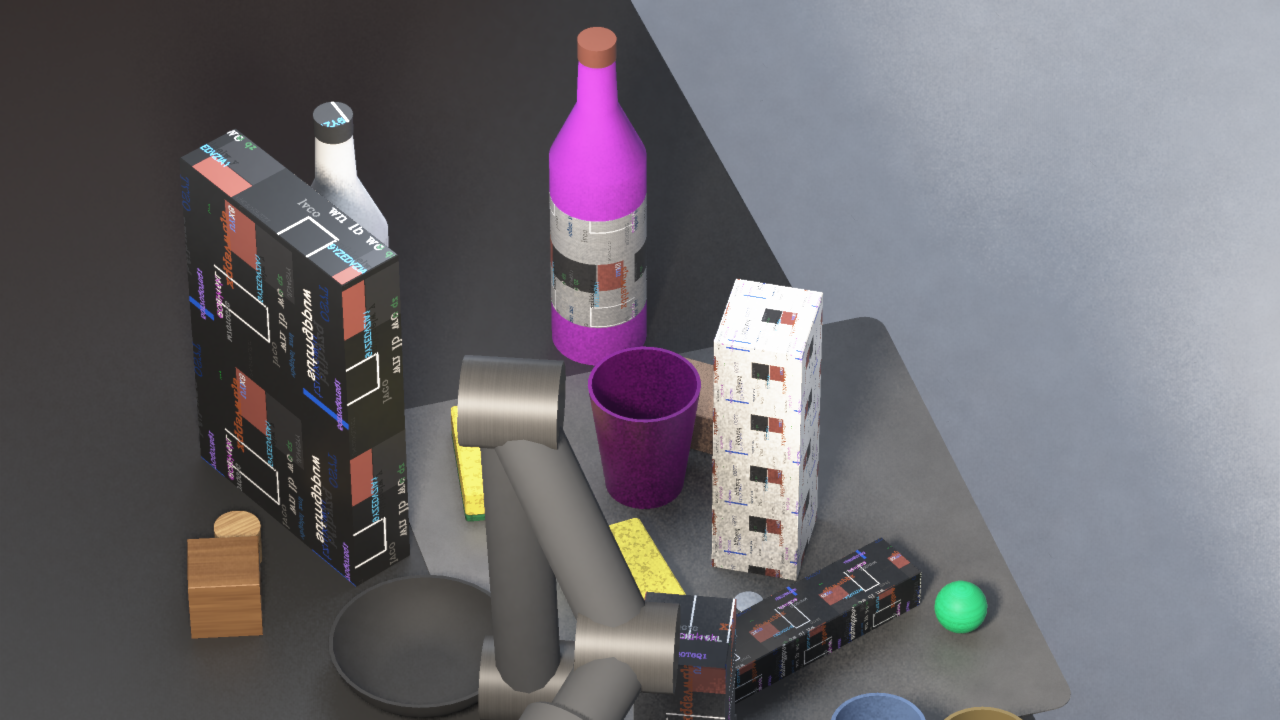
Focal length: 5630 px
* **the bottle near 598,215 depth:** 4.4 m.
